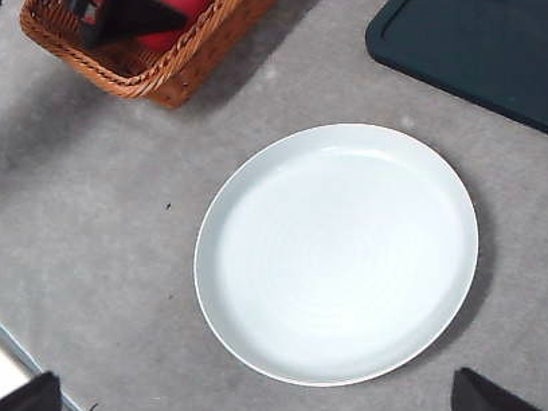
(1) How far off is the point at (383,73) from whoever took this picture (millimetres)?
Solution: Close to 466 mm.
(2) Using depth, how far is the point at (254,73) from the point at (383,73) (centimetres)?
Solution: About 10.7 cm.
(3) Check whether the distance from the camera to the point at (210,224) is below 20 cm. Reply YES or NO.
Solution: NO.
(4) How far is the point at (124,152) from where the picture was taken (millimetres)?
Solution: Somewhere near 511 mm.
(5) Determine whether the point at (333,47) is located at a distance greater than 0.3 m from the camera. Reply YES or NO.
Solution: YES.
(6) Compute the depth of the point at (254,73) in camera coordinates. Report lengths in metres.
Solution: Somewhere near 0.507 m.
